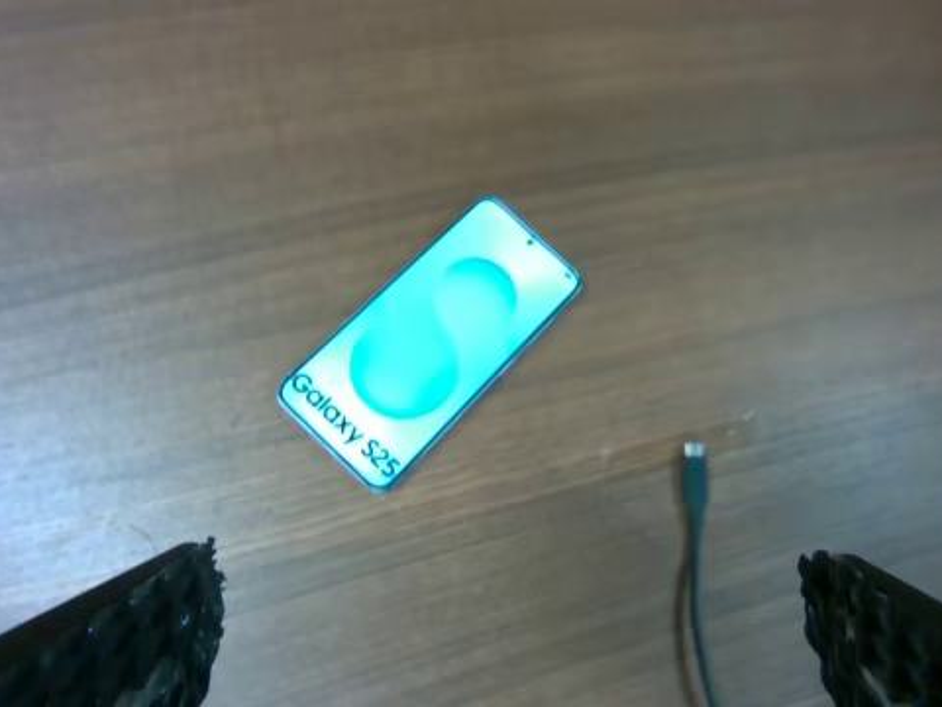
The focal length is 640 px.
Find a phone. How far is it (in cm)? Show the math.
Position in the image: (393, 380)
Opposite edges: (326, 446), (533, 231)
Apparent size = sqrt((533 - 326)**2 + (446 - 231)**2) = 298 px
Real size ~ 14.5 cm
Depth = focal length * real size / apparent size = 640 * 14.5 / 298 = 31.1 cm
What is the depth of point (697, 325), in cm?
33.8
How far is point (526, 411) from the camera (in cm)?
31.2
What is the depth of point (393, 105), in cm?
33.5
